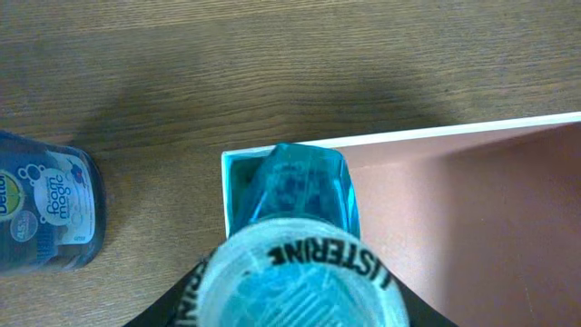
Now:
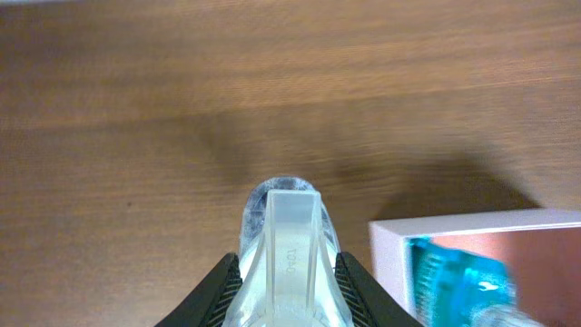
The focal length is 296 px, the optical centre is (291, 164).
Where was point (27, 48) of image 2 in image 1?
out of view
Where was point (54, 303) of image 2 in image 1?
out of view
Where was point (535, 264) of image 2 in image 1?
[489, 229]
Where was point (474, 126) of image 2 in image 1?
[389, 47]
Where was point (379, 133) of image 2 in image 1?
[259, 61]
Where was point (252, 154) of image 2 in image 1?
[82, 95]
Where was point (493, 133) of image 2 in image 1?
[415, 54]
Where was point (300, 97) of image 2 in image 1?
[153, 20]
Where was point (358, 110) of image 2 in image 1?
[230, 32]
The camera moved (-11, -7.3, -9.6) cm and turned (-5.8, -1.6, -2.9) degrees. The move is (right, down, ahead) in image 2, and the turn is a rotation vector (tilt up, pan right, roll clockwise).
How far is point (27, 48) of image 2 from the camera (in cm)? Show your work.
In image 1: out of view, so can't triangulate
Estimated depth ≈ 32.9 cm
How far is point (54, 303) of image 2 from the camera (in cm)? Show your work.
In image 1: out of view, so can't triangulate
Estimated depth ≈ 30.6 cm
